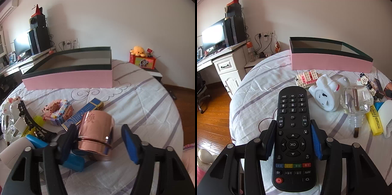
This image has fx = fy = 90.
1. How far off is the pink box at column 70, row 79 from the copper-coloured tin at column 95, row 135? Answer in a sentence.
As the crow flies, the copper-coloured tin at column 95, row 135 to the pink box at column 70, row 79 is 0.160 meters.
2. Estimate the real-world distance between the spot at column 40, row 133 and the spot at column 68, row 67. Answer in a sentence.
The distance from the spot at column 40, row 133 to the spot at column 68, row 67 is 0.146 meters.
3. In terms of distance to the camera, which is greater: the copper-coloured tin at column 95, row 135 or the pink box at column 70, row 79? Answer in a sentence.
Looking at the copper-coloured tin at column 95, row 135 and the pink box at column 70, row 79, the one further back is the pink box.
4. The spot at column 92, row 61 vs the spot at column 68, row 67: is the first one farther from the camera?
Yes.
